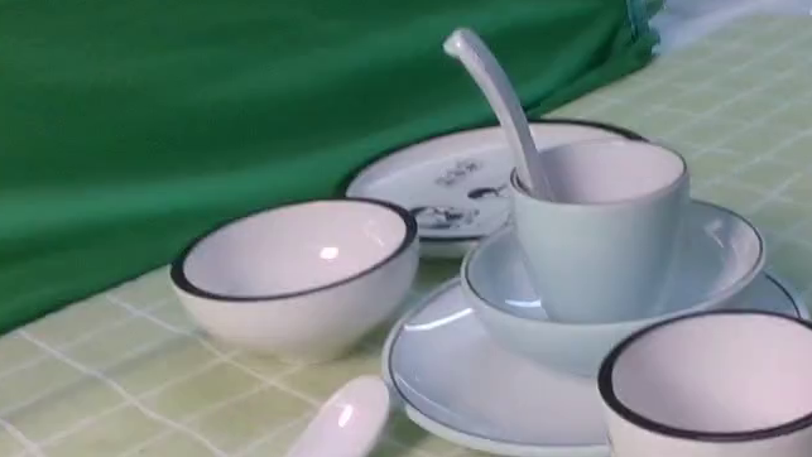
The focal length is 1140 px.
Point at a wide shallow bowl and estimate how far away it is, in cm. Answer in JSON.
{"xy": [269, 256], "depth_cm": 56.2}
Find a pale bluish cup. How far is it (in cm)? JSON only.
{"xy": [600, 235], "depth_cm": 44.0}
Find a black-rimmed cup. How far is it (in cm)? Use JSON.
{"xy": [729, 383], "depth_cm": 37.2}
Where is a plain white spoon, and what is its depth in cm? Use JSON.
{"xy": [331, 450], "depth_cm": 44.2}
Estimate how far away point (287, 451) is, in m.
0.47
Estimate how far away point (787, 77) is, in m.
0.82
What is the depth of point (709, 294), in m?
0.48
